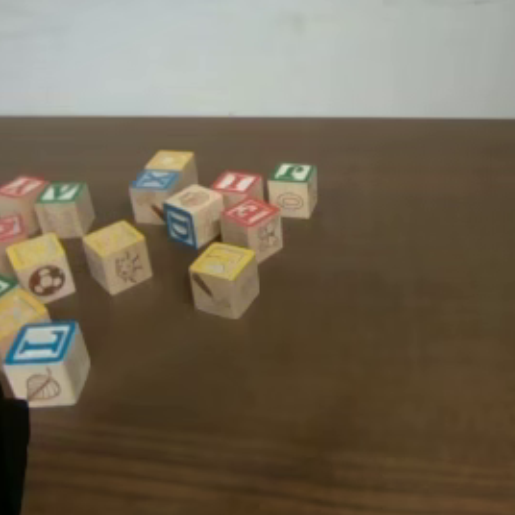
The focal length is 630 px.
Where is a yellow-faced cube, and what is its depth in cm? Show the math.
Location: (118, 254)
Edges: (105, 227), (130, 285)
Span in pixels = sqrt((130 - 105)**2 + (285 - 227)**2) = 63 px
Actual span ~ 4.0 cm
Depth = focal length * actual span / span in pixels = 630 * 4.0 / 63 = 40.0 cm
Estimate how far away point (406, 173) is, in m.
0.521
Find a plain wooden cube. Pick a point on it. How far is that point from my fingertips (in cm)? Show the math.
Where the fingertips would meet: pixel (314, 416), depth ~ 9.5 cm
Plain wooden cube: pixel (225, 281), depth ~ 35.8 cm
Forward = object depth - fingertip depth = 35.8 - 9.5 = 26.3 cm
Right of the fingertips ~ -5.1 cm
Down from the fingertips ~ 1.9 cm
Straight-line distance = sqrt(forward**2 + right**2 + down**2) = sqrt(26.3**2 + (-5.1)**2 + 1.9**2) = 26.9 cm
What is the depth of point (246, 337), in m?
0.357
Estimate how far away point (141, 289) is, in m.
0.400
